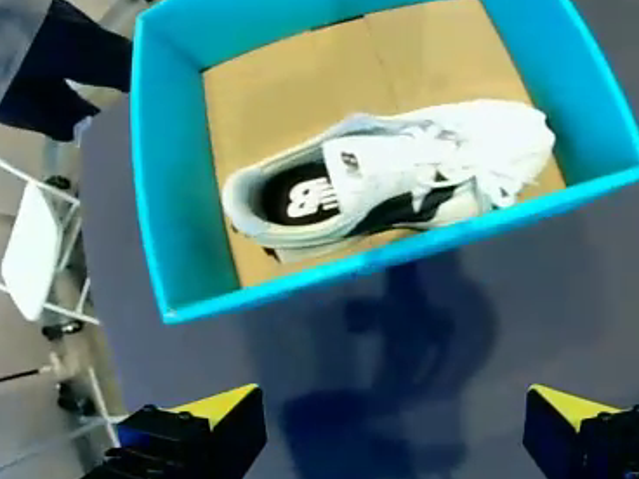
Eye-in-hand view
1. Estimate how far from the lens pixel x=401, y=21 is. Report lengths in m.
0.368 meters
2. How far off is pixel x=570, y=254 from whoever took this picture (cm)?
31.1 centimeters
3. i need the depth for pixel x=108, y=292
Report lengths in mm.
432 millimeters
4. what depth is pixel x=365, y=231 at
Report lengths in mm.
309 millimeters
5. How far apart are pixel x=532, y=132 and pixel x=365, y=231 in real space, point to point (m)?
0.169 meters
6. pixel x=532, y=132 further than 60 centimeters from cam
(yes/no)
no
